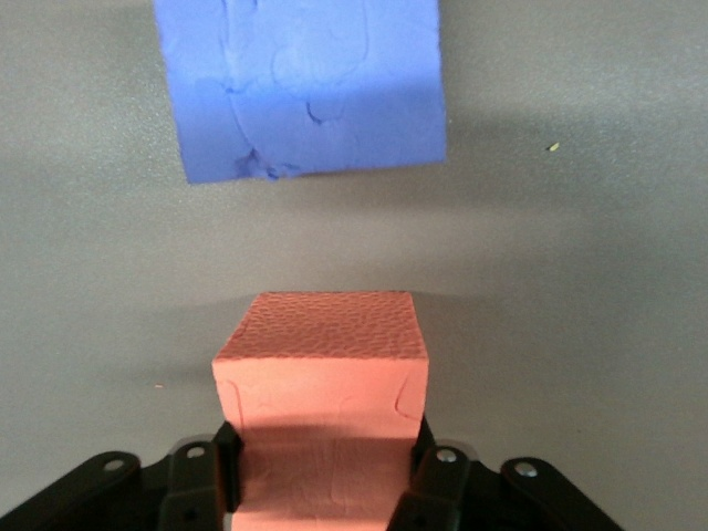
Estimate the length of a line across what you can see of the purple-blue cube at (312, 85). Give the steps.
Actual size ~ 5.9 cm
Endpoints: (170, 92), (440, 79)
Size in the image = sqrt((440 - 170)**2 + (92 - 79)**2) = 270 px
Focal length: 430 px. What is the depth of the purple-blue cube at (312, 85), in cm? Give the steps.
Depth = focal length * actual size / size in the image = 430 * 5.9 / 270 = 9.4 cm
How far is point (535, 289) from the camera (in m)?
0.17
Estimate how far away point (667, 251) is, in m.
0.17
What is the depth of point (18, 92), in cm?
14.9
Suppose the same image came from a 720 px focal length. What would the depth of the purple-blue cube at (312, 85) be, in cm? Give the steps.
Depth = focal length * actual size / size in the image = 720 * 5.9 / 270 = 15.7 cm
